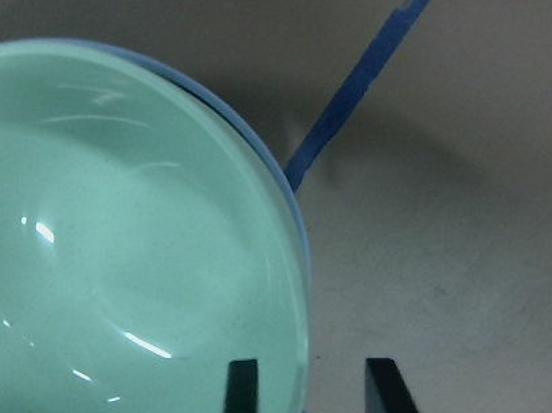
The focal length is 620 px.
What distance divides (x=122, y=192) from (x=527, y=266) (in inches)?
7.02

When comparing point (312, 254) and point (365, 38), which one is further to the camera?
point (312, 254)

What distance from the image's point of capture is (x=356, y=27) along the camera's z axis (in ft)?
0.81

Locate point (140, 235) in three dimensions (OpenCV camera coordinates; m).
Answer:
(-0.055, 0.012, 0.251)

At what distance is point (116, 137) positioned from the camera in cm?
23.4

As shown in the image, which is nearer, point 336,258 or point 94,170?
point 94,170

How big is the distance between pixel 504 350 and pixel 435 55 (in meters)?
0.14

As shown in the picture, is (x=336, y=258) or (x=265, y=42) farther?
(x=336, y=258)

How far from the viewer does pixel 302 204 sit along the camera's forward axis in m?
0.27

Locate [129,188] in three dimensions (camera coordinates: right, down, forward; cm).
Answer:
(-5.8, -0.7, 24.5)

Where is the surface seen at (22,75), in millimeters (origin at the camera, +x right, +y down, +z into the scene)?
(-80, -41, 193)

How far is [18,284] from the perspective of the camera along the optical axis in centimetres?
24.1

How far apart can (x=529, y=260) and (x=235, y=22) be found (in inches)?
6.50

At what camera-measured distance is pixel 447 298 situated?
28.3 cm

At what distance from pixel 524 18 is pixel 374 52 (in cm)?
6.2

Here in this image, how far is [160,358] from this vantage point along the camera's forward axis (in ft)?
0.82

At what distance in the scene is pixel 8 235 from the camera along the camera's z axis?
0.24 metres

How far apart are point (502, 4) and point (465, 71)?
0.03m

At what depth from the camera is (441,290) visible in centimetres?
28.2

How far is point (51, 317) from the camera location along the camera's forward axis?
24.6cm

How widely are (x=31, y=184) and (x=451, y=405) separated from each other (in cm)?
21.3
